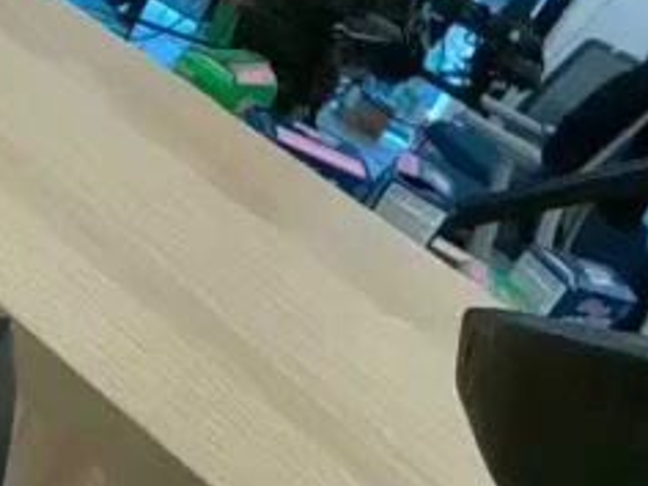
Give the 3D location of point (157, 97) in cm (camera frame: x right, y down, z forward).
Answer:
(-5.7, -5.0, 29.8)

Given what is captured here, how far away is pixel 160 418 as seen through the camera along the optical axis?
15.0 centimetres

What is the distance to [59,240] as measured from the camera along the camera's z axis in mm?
180

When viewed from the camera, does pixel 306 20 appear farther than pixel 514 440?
Yes

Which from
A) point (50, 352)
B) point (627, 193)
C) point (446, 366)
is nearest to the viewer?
point (50, 352)

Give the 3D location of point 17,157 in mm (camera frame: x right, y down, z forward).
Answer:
(-71, -20, 198)

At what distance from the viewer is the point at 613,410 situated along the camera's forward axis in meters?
0.082

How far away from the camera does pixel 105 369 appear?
0.496ft

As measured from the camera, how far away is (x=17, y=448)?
1.101 ft

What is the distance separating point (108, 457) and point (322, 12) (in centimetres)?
47.0

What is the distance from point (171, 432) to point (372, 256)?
146 millimetres

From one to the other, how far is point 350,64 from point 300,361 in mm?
424

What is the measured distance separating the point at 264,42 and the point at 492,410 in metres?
0.499

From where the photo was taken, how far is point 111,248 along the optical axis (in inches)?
7.48

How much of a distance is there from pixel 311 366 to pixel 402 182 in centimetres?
38.2

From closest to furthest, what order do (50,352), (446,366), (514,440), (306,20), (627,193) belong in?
(514,440) < (50,352) < (446,366) < (306,20) < (627,193)

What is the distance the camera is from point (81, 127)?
23.7 centimetres

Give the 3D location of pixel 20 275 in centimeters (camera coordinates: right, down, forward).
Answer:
(-5.7, 0.6, 15.9)

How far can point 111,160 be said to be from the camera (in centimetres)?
22.9

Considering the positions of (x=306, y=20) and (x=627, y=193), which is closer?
(x=306, y=20)

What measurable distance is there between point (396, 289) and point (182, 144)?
0.257ft

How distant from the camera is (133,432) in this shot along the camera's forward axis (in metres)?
0.145
